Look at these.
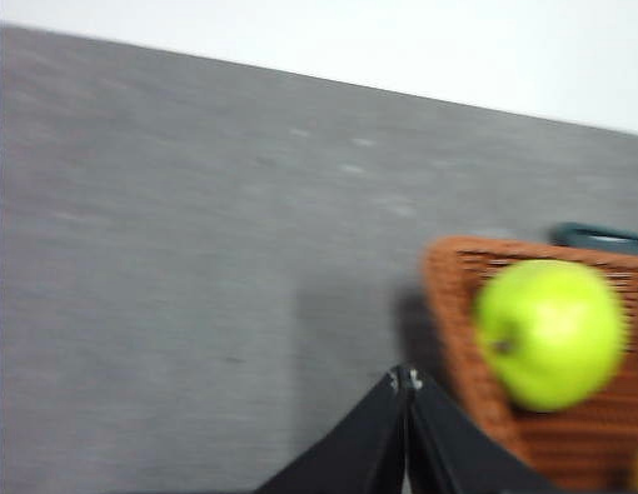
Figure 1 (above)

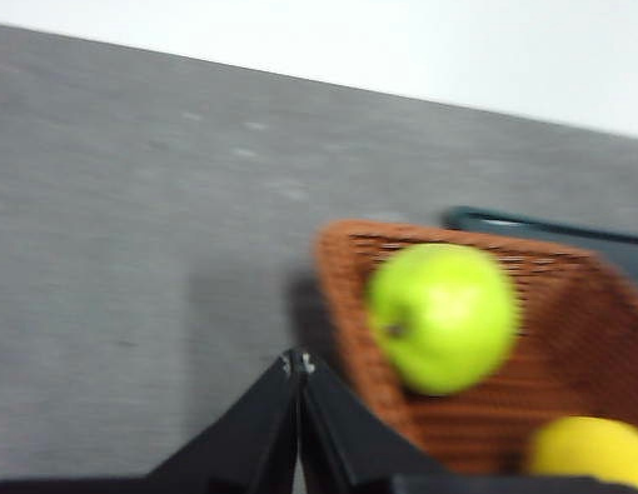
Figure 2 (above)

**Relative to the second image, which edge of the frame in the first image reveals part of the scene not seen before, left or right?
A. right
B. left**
B.

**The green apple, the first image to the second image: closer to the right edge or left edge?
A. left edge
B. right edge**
A.

